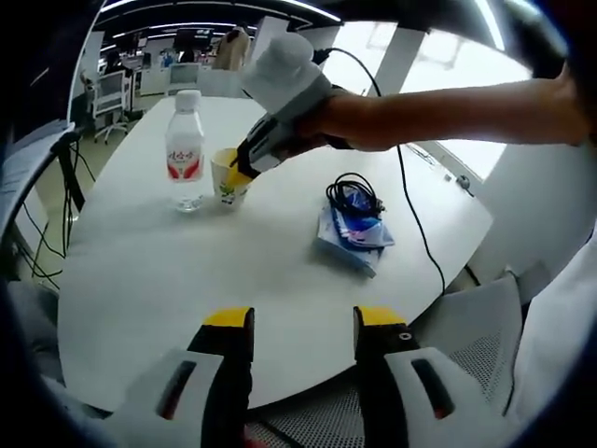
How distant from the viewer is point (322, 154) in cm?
57.6

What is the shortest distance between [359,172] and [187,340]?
1.898ft

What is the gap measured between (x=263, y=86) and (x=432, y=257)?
0.458 meters

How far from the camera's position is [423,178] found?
832mm

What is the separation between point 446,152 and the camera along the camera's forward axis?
195.5cm

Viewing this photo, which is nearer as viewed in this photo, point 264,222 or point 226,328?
point 226,328

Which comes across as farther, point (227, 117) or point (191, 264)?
point (227, 117)

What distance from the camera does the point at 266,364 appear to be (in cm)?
16.0

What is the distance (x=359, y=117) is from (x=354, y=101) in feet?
0.060

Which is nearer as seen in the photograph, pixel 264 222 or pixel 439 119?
pixel 439 119

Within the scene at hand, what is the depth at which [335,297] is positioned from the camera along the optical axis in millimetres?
244

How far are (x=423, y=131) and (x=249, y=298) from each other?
24.4cm

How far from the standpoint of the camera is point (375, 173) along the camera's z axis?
61.4 centimetres

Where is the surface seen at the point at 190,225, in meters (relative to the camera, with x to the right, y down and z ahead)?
(-0.165, 0.005, 0.251)

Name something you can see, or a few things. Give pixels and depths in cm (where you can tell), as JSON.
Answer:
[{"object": "grey mesh chair", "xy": [475, 336]}, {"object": "yellow paper cup", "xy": [229, 182], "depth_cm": 24.6}, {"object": "white round table", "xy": [140, 280], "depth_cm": 16.7}, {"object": "clear water bottle", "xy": [186, 149]}, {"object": "coiled black cable", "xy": [354, 196]}, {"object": "blue packet", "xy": [353, 238], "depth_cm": 30.6}]

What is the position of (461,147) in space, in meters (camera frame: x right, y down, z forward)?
(2.000, -0.960, 1.778)

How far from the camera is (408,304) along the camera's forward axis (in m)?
0.267

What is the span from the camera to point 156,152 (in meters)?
0.344
